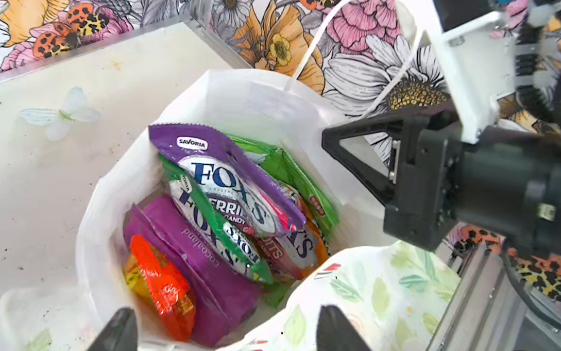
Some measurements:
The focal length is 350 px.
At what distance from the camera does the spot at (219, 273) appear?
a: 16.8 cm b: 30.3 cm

b

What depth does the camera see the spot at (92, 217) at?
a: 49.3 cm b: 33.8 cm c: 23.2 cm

c

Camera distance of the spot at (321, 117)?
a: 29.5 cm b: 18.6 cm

a

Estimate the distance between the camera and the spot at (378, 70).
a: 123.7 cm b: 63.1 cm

b

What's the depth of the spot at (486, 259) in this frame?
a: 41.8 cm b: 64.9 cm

b

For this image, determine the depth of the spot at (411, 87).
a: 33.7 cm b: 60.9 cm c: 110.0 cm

b

